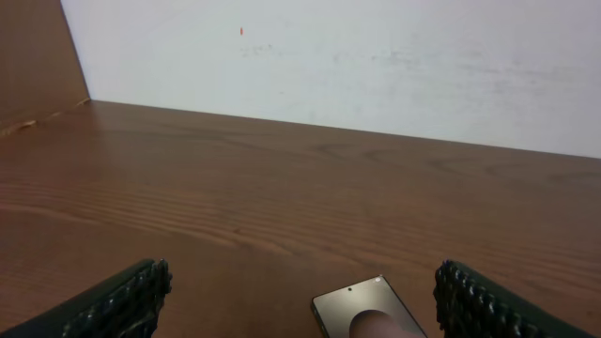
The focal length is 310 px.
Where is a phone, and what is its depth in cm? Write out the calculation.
Position in the image: (362, 311)
Endpoints: (312, 306), (404, 306)
Apparent span = 404 - 312 = 92 px
Real span ~ 8.2 cm
Depth = focal length * real span / apparent span = 310 * 8.2 / 92 = 27.6 cm
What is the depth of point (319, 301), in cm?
26.9
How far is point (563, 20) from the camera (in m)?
0.485
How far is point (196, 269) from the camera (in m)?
0.302
